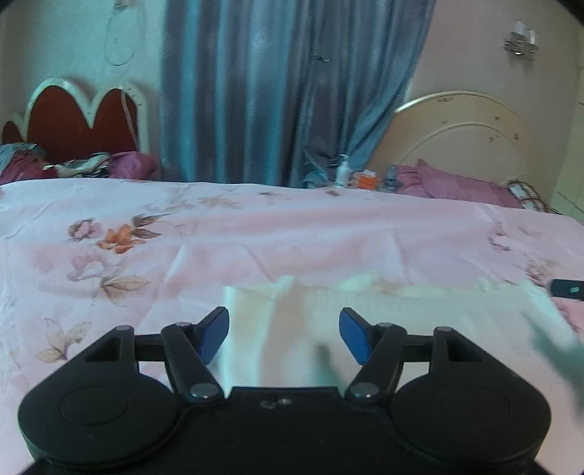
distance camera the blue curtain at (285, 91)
117.3 cm
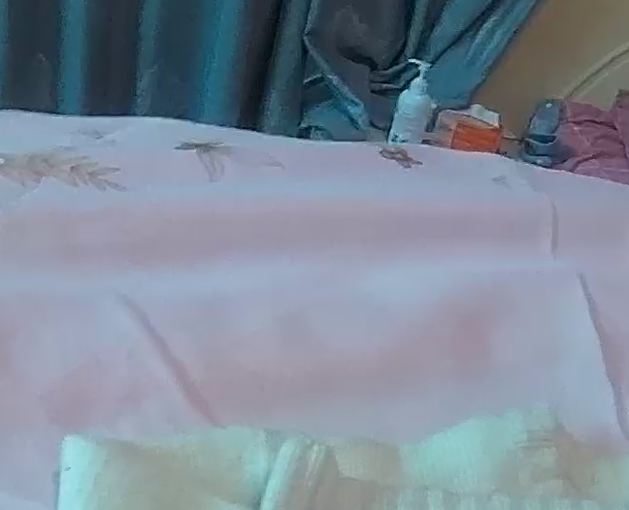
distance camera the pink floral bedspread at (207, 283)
24.9 cm
